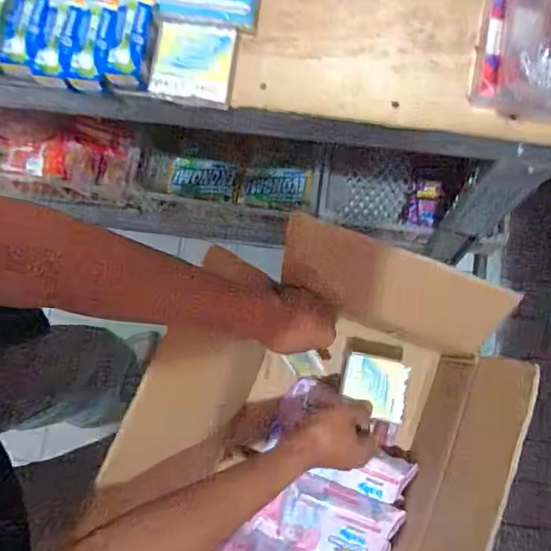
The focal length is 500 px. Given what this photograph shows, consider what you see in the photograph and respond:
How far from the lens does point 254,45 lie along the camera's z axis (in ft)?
1.679

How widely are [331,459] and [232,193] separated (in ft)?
2.452

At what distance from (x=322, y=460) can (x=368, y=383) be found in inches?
5.14

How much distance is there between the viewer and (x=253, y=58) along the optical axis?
0.507 meters

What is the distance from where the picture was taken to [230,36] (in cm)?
49.8

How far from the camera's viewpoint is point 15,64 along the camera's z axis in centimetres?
50.3

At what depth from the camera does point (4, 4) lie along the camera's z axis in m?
0.512

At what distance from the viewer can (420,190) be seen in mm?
1093

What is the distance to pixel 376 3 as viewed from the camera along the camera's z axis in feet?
1.658

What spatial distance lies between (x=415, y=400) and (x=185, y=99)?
53.7 centimetres

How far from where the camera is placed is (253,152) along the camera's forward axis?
115.4 centimetres

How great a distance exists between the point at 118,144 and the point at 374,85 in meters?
0.801

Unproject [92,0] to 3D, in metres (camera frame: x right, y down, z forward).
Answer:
(-0.171, -0.270, 0.508)

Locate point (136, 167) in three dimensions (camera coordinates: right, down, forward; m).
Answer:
(-0.296, -0.244, 1.164)

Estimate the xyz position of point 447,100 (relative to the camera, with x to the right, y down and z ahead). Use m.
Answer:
(0.180, -0.180, 0.482)

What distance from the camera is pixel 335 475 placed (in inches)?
26.62
